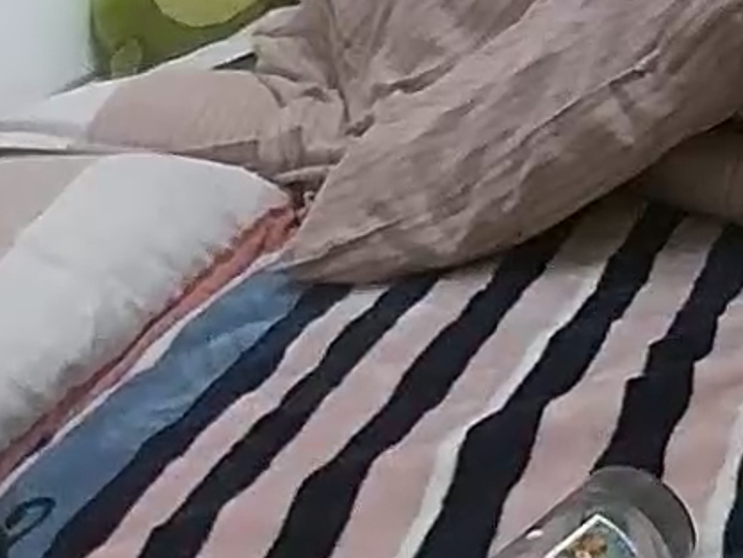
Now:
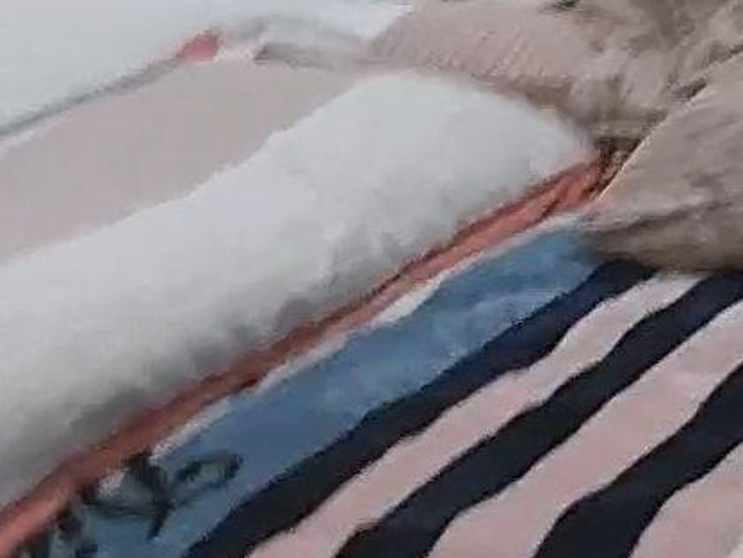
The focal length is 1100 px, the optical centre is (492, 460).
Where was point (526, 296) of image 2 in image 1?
[249, 328]
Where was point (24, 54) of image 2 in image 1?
out of view
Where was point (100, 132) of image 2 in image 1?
out of view
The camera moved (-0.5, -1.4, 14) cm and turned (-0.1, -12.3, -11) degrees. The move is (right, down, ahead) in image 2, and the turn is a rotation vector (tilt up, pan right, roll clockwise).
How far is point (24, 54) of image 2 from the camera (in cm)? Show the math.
In image 1: out of view, so can't triangulate
Depth by eye ≈ 82.0 cm
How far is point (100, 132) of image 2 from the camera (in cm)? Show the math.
In image 1: out of view, so can't triangulate
Depth by eye ≈ 74.3 cm
